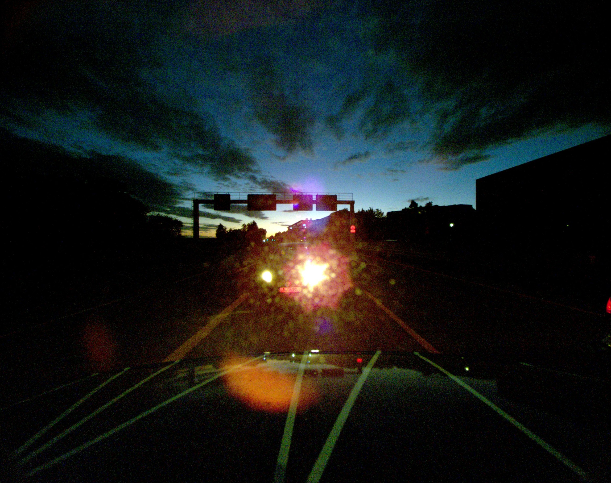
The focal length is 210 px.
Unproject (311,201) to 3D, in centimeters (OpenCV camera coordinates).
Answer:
(70, -587, 2942)

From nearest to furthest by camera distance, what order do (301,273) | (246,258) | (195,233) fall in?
(301,273) < (246,258) < (195,233)

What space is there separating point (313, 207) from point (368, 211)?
36650mm

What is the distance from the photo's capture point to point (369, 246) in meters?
19.2

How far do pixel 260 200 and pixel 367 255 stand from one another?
16658mm

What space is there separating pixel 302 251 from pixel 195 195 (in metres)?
27.5

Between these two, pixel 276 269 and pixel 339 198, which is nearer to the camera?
pixel 276 269

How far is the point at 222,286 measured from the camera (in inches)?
323

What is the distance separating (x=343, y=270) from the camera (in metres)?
11.4

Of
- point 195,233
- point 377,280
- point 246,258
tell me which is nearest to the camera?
point 377,280

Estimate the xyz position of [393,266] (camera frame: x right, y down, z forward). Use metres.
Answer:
(4.79, 1.26, 11.91)

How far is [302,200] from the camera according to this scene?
29.4 meters

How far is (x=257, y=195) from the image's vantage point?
96.2ft

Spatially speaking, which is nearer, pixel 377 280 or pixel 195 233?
pixel 377 280

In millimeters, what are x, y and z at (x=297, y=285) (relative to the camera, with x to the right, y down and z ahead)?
(-215, 959, 4924)

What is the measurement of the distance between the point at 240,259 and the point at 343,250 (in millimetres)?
13056

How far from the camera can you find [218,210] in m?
29.8

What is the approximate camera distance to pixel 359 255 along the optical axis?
1981 centimetres

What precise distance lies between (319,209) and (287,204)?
178 inches

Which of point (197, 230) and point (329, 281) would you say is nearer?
point (329, 281)

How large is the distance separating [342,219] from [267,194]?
44924 mm

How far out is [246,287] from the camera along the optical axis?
26.2 ft

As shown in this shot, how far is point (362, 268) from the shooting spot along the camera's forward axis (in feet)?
38.1
